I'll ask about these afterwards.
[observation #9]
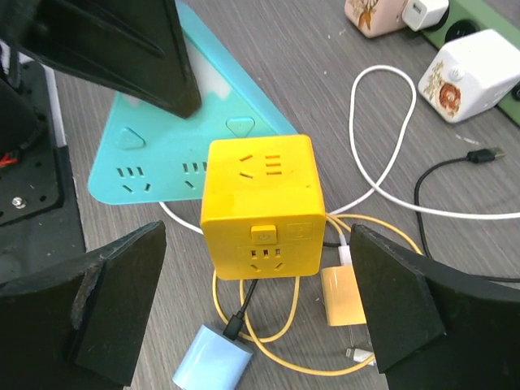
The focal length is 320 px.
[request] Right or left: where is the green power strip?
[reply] Right
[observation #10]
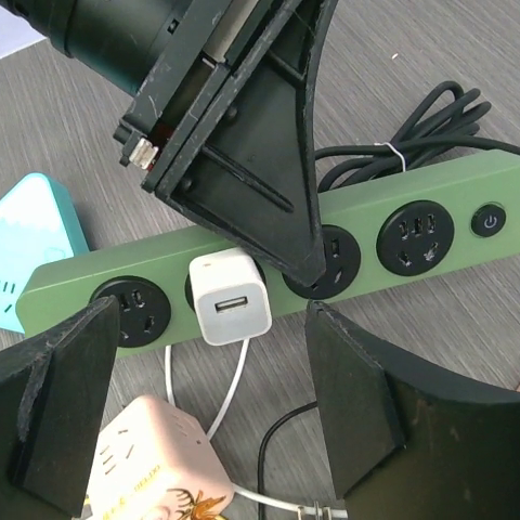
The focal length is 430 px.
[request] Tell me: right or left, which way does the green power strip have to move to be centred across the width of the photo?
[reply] Left
